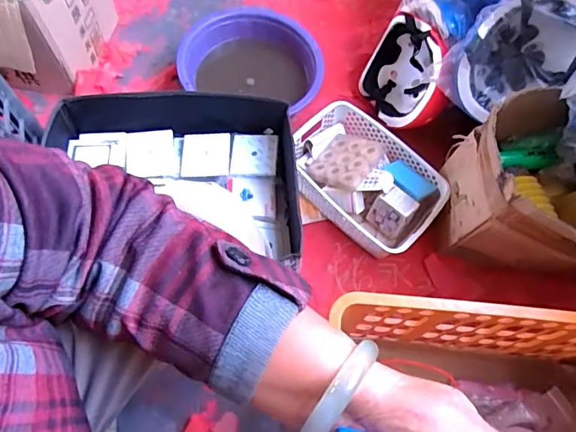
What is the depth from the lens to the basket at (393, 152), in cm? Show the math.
Edge pixels: (302, 126), (424, 231)
Actual size across the line of sight: about 31.3 cm
Size in pixels = sqrt((424 - 302)^2 + (231 - 126)^2) = 161 px
Focal length: about 450 px
Distance = focal length * actual size / size in pixels = 450 * 31.3 / 161 = 87.5 cm
